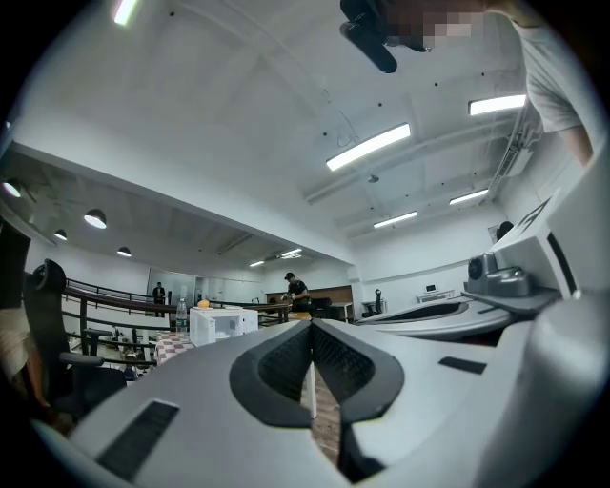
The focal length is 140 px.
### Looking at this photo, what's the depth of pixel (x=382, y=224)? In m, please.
3.643 meters.

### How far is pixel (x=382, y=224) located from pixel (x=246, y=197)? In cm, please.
339.0 centimeters.

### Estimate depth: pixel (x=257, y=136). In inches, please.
83.7 inches.

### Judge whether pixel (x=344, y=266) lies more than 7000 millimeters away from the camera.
No.

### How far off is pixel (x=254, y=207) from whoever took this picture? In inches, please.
88.6 inches.

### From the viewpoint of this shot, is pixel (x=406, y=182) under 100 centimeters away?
No.

